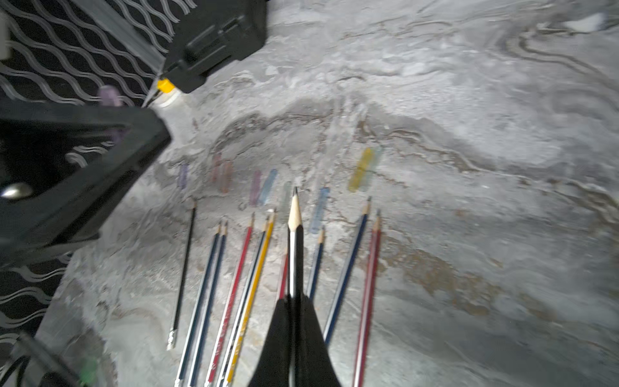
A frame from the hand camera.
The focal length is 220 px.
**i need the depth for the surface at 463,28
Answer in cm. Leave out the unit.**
24.0

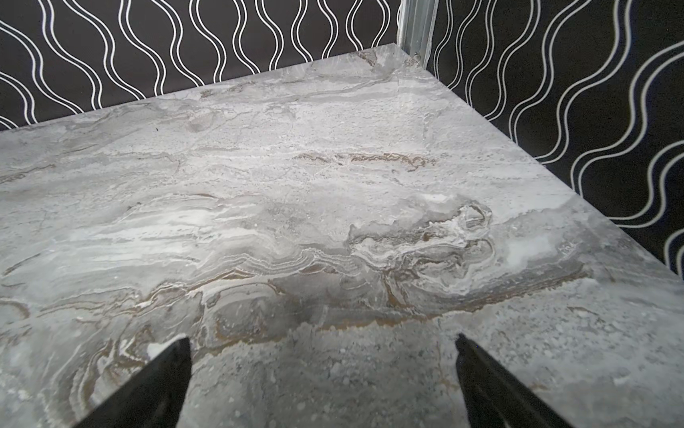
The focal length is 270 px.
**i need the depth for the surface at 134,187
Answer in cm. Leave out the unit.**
22.3

